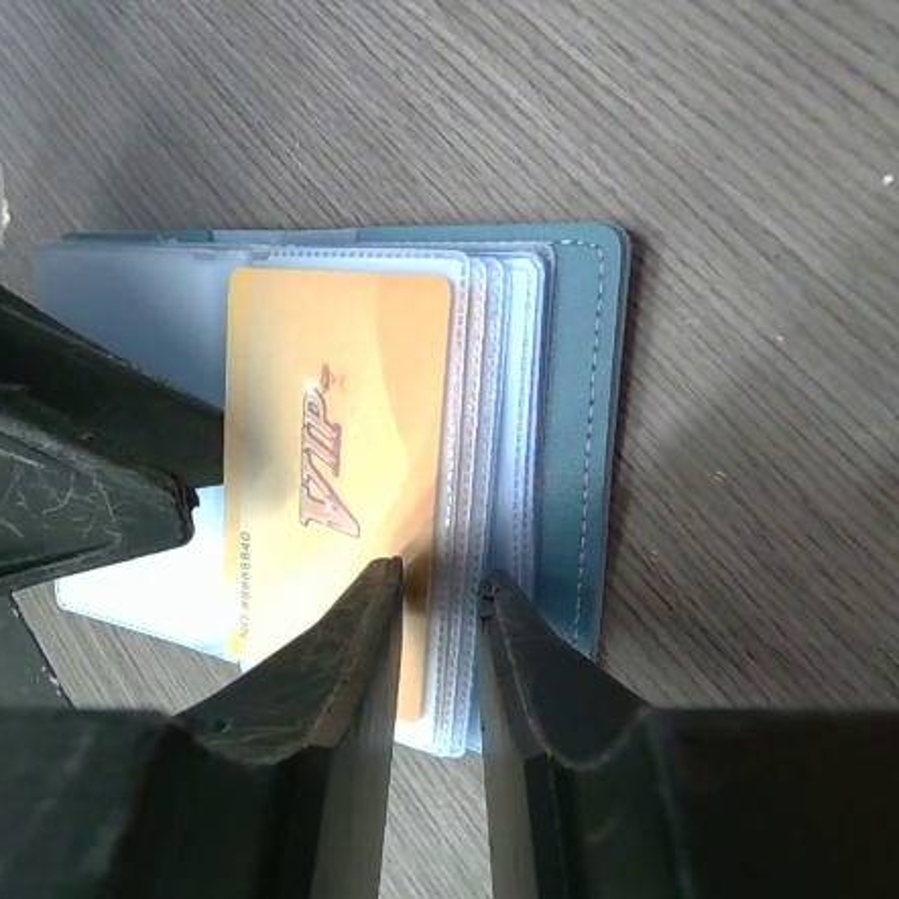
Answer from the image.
Give the distance from the end effector fingertips to the orange-tan credit card at pixel (336, 354). Measure in m.
0.047 m
